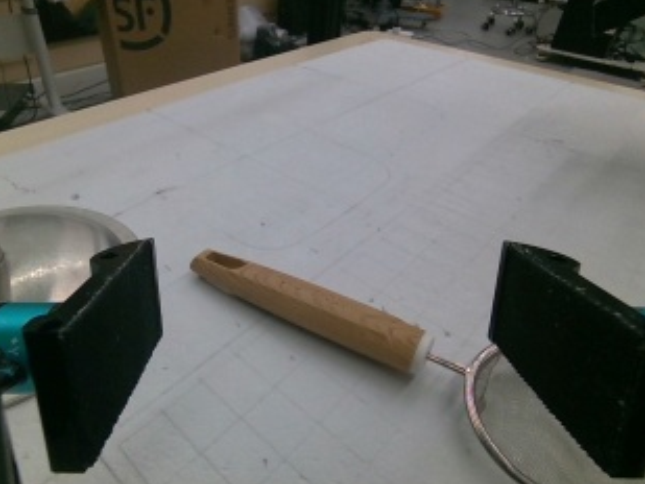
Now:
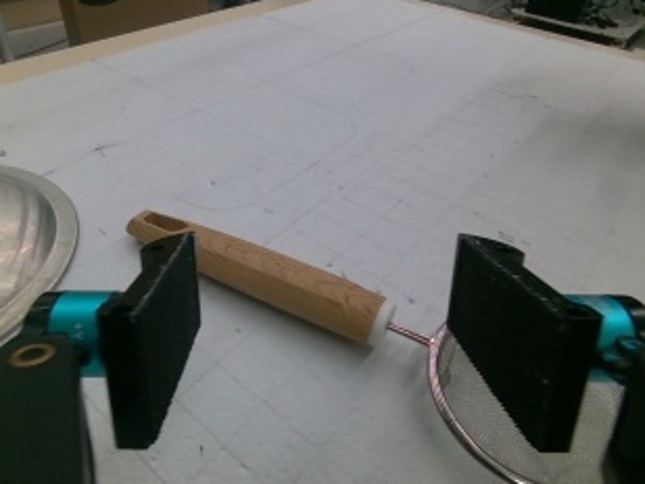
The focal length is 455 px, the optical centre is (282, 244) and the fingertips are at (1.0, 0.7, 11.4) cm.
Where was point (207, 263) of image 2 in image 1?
[263, 298]
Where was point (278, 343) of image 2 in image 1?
[328, 370]
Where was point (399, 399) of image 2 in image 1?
[439, 423]
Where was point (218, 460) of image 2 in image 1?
[280, 471]
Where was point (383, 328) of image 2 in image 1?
[423, 358]
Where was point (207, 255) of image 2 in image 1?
[263, 290]
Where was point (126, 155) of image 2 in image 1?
[184, 198]
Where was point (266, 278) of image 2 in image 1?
[317, 312]
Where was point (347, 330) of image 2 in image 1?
[391, 360]
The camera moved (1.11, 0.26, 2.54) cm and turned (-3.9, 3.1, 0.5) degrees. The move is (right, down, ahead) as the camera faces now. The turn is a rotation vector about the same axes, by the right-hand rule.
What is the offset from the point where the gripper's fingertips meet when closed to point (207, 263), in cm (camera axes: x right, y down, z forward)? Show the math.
Match in image 1: (263, 298)
Lens distortion: small
With the camera's turn undone = (263, 298) rotated by (3.9, -3.1, -0.5) degrees = (239, 267)
Shift in x = 239 − 207 = 32 px
Pixels from centre = 239 − 282 = -43 px
Depth = (focal length × move right − pixels from centre × move ahead) ÷ shift = (455 × 1.11 − (-43) × 2.54) ÷ 32 = (505.05 − (-109.22)) ÷ 32 = 614.27 ÷ 32 = 19.2 cm
Right of the camera = (x − centre x) × depth ÷ focal length = (207 − 282) × 19.2 ÷ 455 = -3.2 cm
Down from the camera = (y − centre y) × depth ÷ focal length = (263 − 244) × 19.2 ÷ 455 = 0.8 cm
Offset = (right, down, depth) − fingertips = (-3.2, 0.8, 19.2) − (1.0, 0.7, 11.4) = (-4.2, 0.1, 7.8) cm
Between the fingers? no
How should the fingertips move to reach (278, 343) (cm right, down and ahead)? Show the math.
Match in image 1: (328, 370)
Lens distortion: small
With the camera's turn undone = (328, 370) rotated by (3.9, -3.1, -0.5) degrees = (304, 336)
Shift in x = 304 − 278 = 26 px
Pixels from centre = 304 − 282 = 22 px
Depth = (focal length × move right − pixels from centre × move ahead) ÷ shift = (455 × 1.11 − 22 × 2.54) ÷ 26 = (505.05 − 55.88) ÷ 26 = 449.17 ÷ 26 = 17.3 cm
Right of the camera = (x − centre x) × depth ÷ focal length = (278 − 282) × 17.3 ÷ 455 = -0.2 cm
Down from the camera = (y − centre y) × depth ÷ focal length = (343 − 244) × 17.3 ÷ 455 = 3.8 cm
Offset = (right, down, depth) − fingertips = (-0.2, 3.8, 17.3) − (1.0, 0.7, 11.4) = (-1.2, 3.1, 5.9) cm
Between the fingers? no
